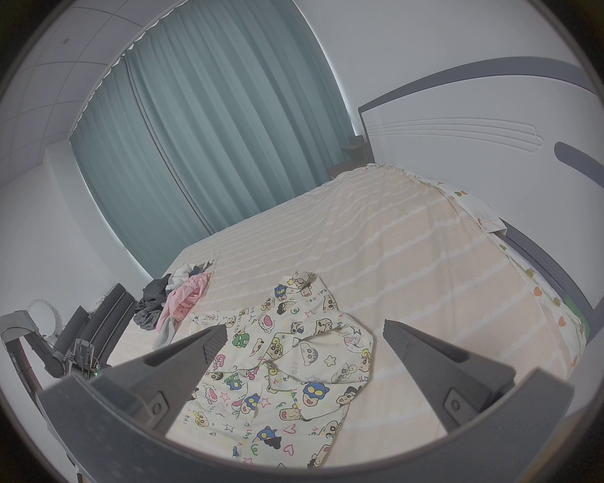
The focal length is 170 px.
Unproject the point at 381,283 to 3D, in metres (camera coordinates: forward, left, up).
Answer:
(0.347, -0.177, -0.094)

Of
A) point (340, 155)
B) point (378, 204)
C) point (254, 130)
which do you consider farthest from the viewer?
point (340, 155)

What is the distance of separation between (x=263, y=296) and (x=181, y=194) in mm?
1625

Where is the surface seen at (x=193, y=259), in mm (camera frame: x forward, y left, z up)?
(1138, 830, -138)

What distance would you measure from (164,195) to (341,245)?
193.2 cm

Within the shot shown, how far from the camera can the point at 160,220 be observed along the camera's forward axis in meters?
1.60

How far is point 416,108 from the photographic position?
477 mm

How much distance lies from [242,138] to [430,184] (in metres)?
1.45

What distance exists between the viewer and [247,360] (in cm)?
34.4

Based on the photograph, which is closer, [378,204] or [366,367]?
[366,367]

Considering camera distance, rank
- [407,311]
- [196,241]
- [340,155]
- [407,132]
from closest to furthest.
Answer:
[407,311] → [407,132] → [340,155] → [196,241]

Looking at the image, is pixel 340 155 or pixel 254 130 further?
pixel 340 155

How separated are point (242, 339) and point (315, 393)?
246 millimetres

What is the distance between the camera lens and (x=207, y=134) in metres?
1.22

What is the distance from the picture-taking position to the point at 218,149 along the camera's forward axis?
4.271ft

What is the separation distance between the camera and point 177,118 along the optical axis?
3.579ft

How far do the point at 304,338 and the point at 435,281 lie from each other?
0.967ft

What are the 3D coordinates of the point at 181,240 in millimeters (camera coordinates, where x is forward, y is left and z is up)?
(1766, 1472, 9)

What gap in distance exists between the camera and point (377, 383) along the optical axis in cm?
21.1

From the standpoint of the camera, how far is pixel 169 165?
4.322ft

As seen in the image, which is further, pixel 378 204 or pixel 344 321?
pixel 378 204

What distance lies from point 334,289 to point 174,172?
6.110 feet

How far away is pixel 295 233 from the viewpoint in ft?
2.58
